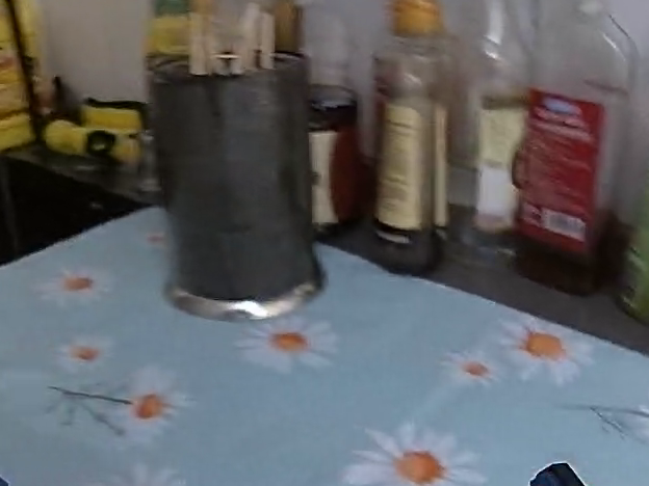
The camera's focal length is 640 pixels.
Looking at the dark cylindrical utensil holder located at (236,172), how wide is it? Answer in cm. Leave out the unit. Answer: 9.7
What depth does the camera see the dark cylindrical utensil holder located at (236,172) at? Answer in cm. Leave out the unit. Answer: 38.9
